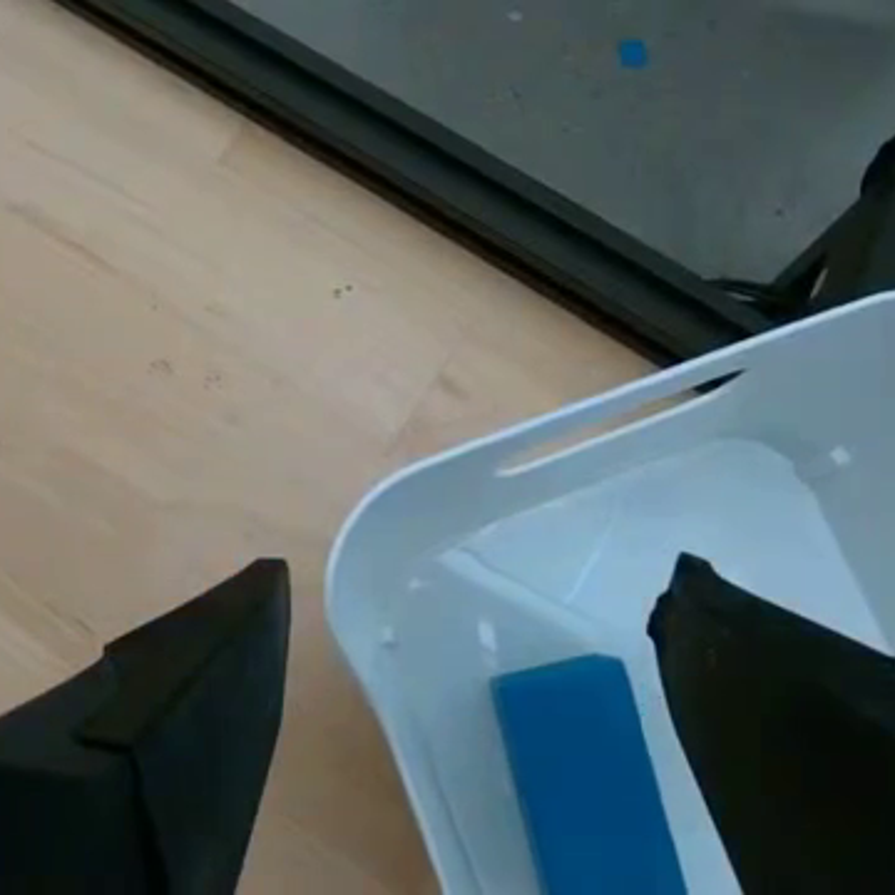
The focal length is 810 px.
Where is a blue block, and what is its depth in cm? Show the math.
Pixel: (587, 771)
Opposite edges: (520, 803), (653, 768)
Span in the image = sqrt((653 - 520)^2 + (803 - 768)^2) = 138 px
Real span: about 3.0 cm
Depth = focal length * real span / span in the image = 810 * 3.0 / 138 = 17.6 cm
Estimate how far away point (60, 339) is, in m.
0.233
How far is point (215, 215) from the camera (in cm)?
24.1
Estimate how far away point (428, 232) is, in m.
0.240
